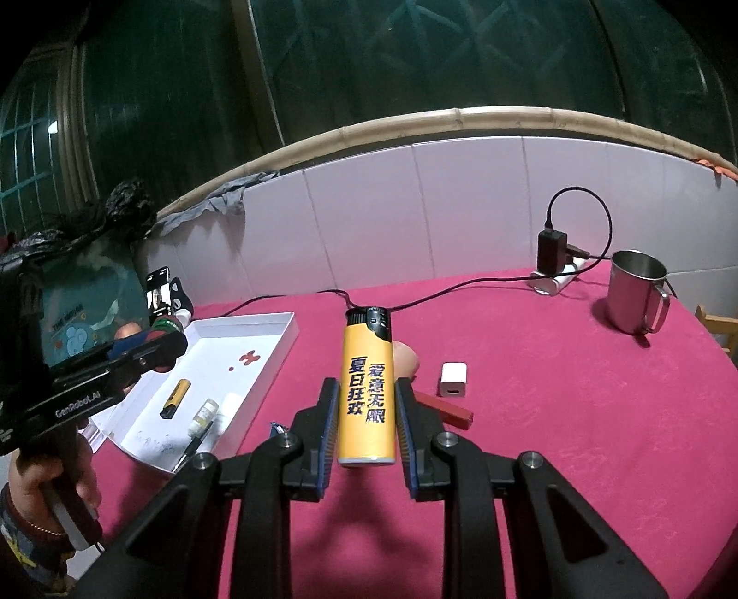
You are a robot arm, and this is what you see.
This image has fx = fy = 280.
Of the tray at 281,340 and the white charger cube at 453,378, the lower depth value goes to the white charger cube.
The Euclidean distance from the plugged charger at 551,251 to the pen at 196,445 measures 56.3 centimeters.
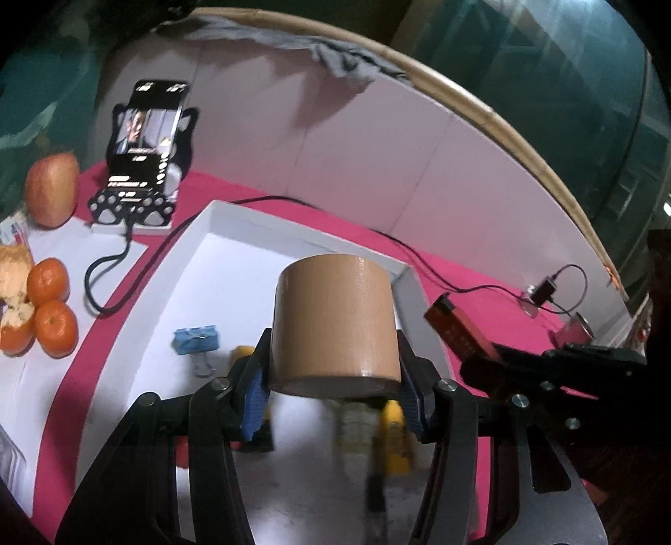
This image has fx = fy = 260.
Of the white tray at 293,242 and the blue binder clip at 194,339, the lower depth value goes to the blue binder clip.
The Euclidean distance from the stand at 184,149 to the white tray at 293,242 measures 18.9 centimeters.
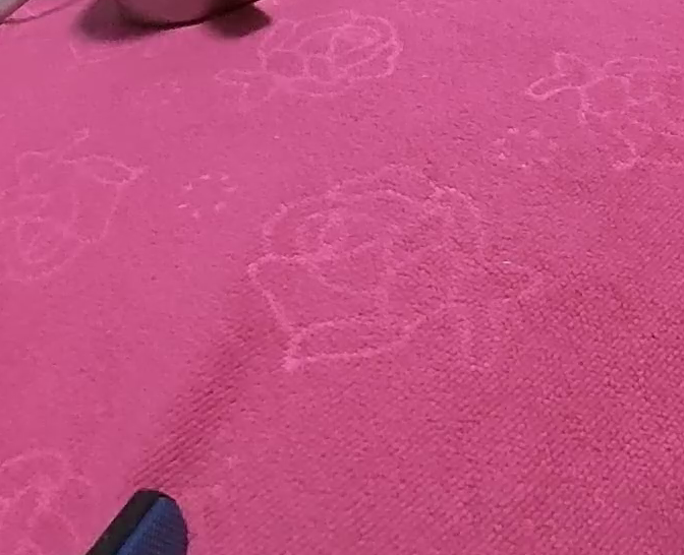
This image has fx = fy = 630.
Of pixel 543,413 and pixel 298,301, the lower depth value goes to pixel 543,413.
The Euclidean distance from pixel 543,413 to pixel 392,545 measures 4.2 centimeters.
